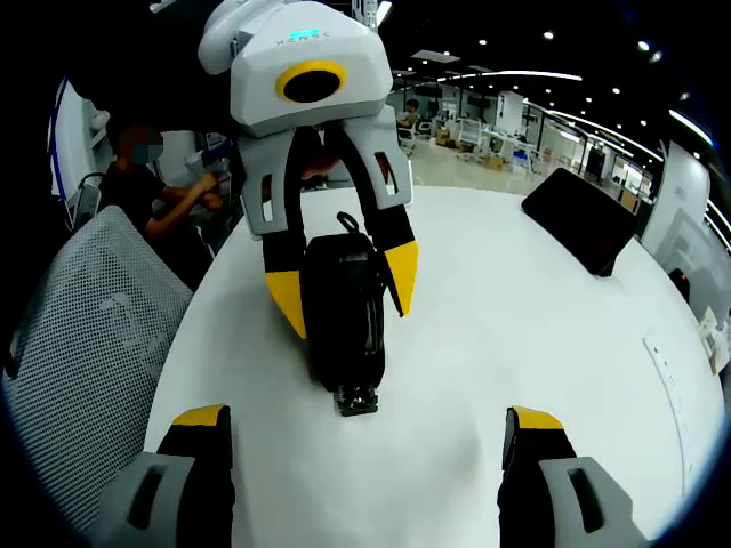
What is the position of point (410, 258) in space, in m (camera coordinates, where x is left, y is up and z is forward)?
(-0.026, 0.019, 0.143)

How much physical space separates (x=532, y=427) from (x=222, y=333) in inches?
9.45

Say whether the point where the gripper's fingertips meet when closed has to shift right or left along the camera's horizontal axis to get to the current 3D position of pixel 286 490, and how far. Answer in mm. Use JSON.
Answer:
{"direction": "left", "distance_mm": 54}

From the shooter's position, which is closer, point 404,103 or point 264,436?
point 264,436

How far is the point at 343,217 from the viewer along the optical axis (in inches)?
14.10

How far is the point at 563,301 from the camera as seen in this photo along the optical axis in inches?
8.65

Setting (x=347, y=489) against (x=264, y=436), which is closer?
(x=347, y=489)

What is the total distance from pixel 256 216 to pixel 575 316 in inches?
12.73

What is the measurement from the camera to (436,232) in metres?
0.321

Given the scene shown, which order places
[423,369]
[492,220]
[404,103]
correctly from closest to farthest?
[423,369]
[492,220]
[404,103]

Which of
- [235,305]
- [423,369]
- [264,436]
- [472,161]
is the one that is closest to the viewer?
[264,436]

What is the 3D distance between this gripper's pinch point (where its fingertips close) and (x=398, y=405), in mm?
36

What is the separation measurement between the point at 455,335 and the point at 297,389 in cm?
13.4

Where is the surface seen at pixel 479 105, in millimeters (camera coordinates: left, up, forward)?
(-2461, 4079, 3759)

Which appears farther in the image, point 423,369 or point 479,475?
point 423,369

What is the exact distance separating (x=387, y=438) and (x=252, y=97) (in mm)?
207

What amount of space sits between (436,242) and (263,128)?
0.822 feet

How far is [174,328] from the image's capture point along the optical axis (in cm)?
20.7

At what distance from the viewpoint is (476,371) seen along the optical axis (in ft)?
0.549

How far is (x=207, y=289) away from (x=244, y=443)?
0.619 feet

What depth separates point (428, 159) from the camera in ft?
10.881

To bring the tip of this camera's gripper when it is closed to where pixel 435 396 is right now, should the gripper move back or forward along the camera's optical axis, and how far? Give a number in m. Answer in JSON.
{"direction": "forward", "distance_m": 0.030}

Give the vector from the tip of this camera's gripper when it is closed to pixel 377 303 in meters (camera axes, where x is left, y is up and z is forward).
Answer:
(-0.001, 0.055, 0.005)

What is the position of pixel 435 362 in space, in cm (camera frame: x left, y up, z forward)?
(-5.3, -5.6, 17.6)

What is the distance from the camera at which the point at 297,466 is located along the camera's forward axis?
11.8 centimetres

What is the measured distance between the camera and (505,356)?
0.575 ft

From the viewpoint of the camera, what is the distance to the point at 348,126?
0.382 feet
